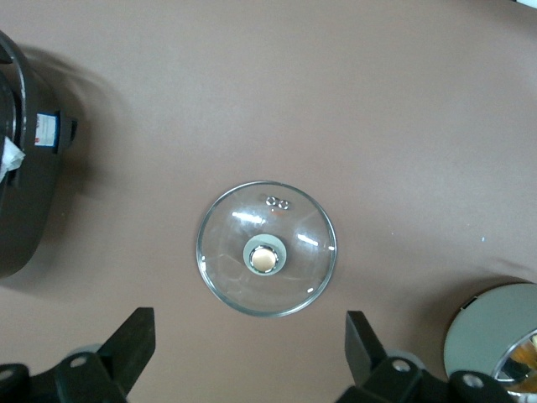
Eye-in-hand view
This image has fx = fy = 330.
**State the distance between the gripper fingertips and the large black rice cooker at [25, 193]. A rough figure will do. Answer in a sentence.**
The large black rice cooker at [25, 193] lies roughly 44 cm from the fingertips.

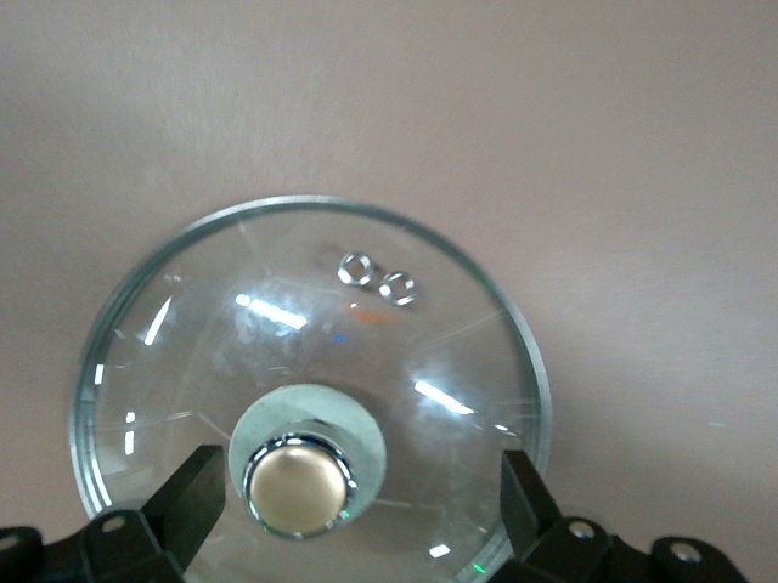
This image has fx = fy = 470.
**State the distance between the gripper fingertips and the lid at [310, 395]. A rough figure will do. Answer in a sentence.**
The lid at [310, 395] lies roughly 6 cm from the fingertips.

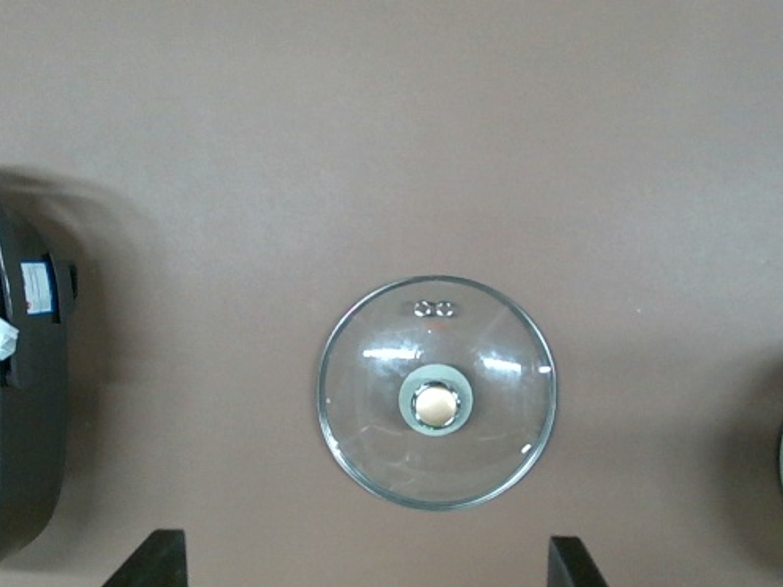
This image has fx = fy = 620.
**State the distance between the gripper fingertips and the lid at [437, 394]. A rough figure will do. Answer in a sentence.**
The lid at [437, 394] lies roughly 40 cm from the fingertips.

